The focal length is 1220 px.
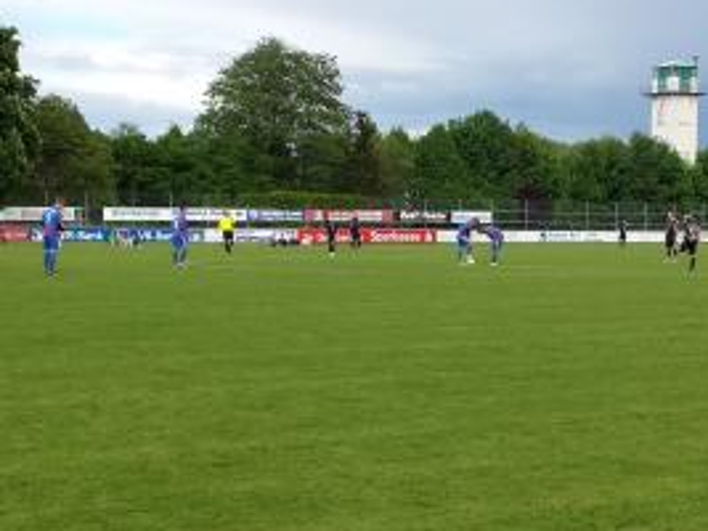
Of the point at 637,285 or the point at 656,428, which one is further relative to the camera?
the point at 637,285

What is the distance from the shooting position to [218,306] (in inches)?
839

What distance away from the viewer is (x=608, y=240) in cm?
7636

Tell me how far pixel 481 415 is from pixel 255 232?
2341 inches

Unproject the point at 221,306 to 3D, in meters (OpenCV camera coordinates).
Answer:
(-2.30, 0.72, 21.33)

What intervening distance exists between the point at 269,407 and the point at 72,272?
23481 mm

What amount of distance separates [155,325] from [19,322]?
196cm

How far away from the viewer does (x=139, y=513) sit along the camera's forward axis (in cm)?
698

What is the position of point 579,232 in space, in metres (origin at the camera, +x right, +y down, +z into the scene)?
(14.32, -2.10, 76.63)

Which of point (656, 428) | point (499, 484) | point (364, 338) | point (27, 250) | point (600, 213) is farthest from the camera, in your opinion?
point (600, 213)

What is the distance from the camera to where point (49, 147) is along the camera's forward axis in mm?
79620

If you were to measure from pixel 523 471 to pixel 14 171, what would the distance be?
193ft

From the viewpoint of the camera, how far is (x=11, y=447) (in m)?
8.84

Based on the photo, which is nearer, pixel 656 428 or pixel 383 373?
pixel 656 428

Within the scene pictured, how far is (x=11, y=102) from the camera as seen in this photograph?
63.8 meters

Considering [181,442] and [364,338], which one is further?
[364,338]

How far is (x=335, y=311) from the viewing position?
2020cm

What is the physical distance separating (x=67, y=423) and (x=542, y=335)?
27.9 feet

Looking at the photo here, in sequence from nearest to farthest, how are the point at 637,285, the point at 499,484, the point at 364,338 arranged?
the point at 499,484 → the point at 364,338 → the point at 637,285

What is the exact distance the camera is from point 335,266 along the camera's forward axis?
38074mm

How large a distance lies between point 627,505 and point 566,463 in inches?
47.0

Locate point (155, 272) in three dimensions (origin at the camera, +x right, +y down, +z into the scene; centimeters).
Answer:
(-542, 18, 3353)

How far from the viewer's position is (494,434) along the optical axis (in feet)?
31.0
